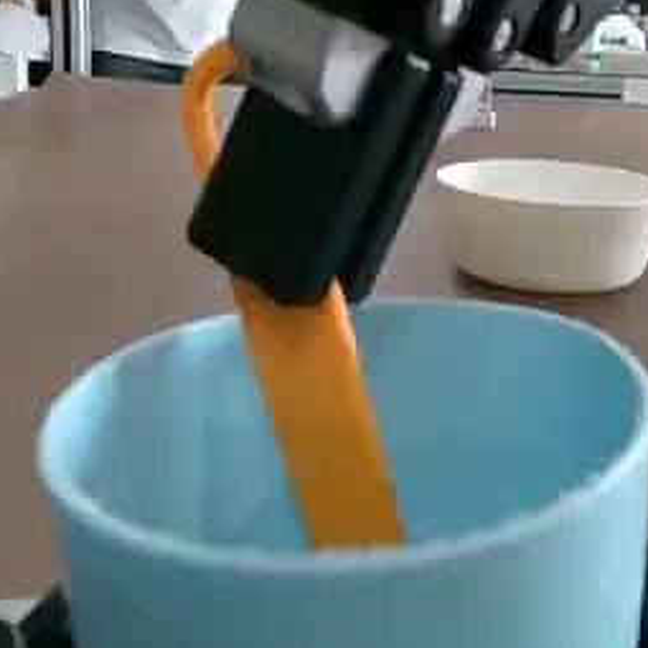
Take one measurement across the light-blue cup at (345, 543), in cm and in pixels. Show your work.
Physical size ≈ 5.9 cm
Opposite edges: (62, 543), (646, 543)
Apparent size = 646 - 62 = 584 px
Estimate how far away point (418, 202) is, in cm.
65.5
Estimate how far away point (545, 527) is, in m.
0.089
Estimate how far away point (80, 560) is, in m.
0.095
